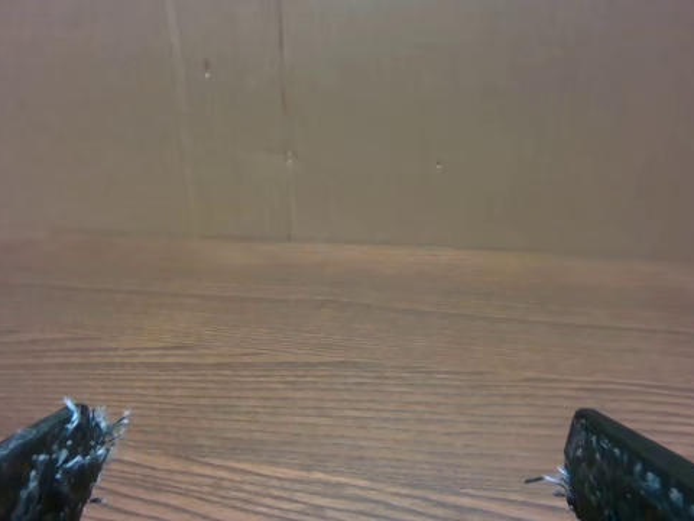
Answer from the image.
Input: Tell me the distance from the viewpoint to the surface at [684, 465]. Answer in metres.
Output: ~0.069 metres
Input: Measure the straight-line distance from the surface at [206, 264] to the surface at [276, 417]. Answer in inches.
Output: ~11.5 inches
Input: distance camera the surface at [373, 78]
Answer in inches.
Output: ~22.0 inches
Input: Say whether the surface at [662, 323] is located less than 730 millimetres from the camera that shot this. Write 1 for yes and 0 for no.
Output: 1
